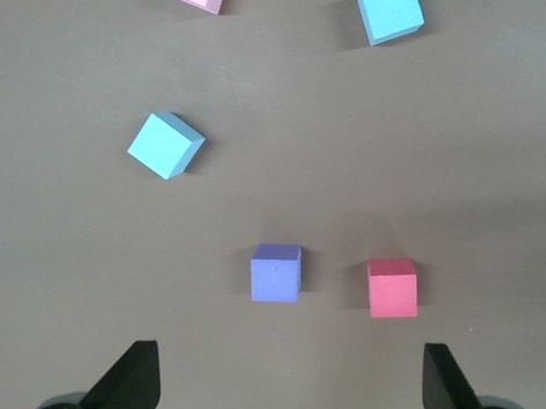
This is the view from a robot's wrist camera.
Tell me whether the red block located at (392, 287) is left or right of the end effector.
right

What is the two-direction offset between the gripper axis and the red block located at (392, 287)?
right by 10.5 cm, down by 8.8 cm

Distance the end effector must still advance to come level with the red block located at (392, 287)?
41.1 cm

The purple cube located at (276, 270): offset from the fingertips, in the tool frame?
left by 4.6 cm, down by 6.7 cm, forward by 41.8 cm

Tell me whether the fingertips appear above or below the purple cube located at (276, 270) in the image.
below

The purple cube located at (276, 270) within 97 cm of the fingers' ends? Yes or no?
yes

